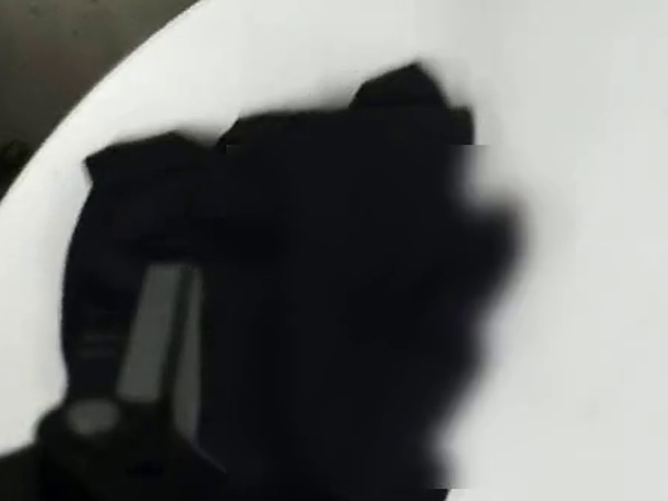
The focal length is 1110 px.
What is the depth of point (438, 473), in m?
0.704
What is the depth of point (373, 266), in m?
0.626
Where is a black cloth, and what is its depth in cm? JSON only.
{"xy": [337, 236], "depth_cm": 62.4}
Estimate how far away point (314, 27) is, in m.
0.660
